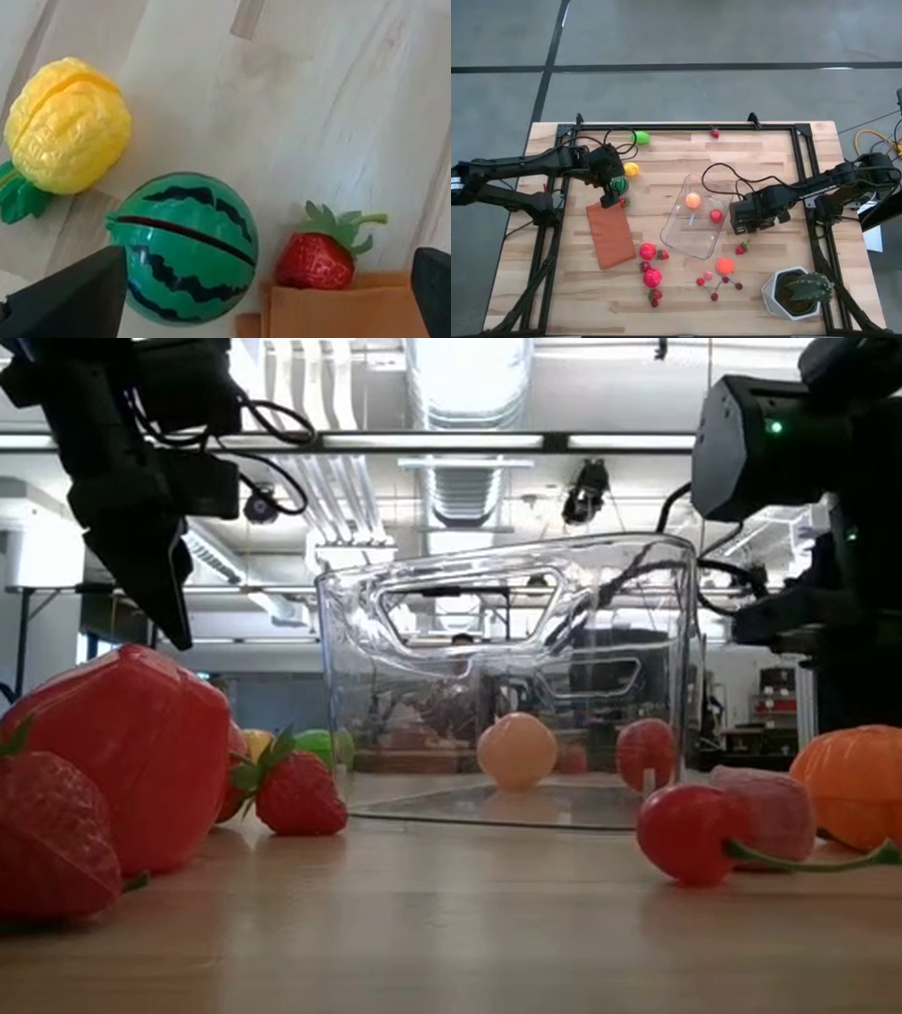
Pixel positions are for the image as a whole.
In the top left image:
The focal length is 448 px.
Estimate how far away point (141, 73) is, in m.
0.224
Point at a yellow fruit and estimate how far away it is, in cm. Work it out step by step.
Position in the image: (69, 128)
Edge pixels: (13, 107), (90, 184)
Span in pixels = √((90 - 13)² + (184 - 107)²) = 109 px
Real span ≈ 4.5 cm
Depth = focal length · real span / span in pixels = 448 · 4.5 / 109 = 18.5 cm
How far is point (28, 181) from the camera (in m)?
0.195
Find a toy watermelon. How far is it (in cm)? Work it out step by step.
Position in the image: (186, 246)
Edge pixels: (164, 174), (208, 321)
Span in pixels = √((208 - 164)² + (321 - 174)²) = 153 px
Real span ≈ 5.9 cm
Depth = focal length · real span / span in pixels = 448 · 5.9 / 153 = 17.3 cm
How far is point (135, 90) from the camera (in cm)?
22.4
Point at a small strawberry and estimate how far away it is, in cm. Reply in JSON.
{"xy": [317, 255], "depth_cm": 18.8}
